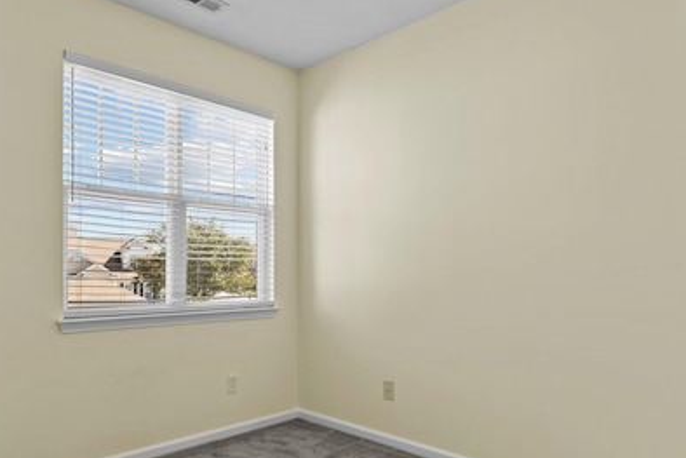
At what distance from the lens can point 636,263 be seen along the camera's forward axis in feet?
8.38

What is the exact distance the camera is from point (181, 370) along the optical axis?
10.2 feet

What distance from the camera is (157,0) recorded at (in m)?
2.92

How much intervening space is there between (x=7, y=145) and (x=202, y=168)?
1.21m

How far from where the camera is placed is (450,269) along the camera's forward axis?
3162 mm

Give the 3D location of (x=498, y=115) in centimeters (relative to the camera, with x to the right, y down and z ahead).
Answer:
(80, -59, 304)

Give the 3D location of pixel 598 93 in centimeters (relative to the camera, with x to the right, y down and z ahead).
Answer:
(114, -61, 272)

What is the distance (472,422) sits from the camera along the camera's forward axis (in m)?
3.00

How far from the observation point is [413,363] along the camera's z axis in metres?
3.27

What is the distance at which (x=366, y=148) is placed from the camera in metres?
3.60

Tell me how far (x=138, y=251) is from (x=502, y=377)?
2.16m

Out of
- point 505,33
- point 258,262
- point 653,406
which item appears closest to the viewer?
point 653,406

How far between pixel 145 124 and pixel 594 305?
2567 mm

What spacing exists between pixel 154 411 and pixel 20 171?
1540 millimetres

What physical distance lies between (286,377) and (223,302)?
31.6 inches

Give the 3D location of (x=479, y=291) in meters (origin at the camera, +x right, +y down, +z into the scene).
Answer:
(0.73, 0.35, 3.04)

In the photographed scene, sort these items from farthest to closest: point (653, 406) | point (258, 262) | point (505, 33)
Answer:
point (258, 262) > point (505, 33) > point (653, 406)

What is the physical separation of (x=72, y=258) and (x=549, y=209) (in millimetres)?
2481

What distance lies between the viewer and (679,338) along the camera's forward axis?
2.43m

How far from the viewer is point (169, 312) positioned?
3.04 meters

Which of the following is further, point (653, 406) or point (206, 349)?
point (206, 349)

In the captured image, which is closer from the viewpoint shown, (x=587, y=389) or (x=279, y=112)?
(x=587, y=389)

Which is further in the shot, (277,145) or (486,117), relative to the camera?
(277,145)
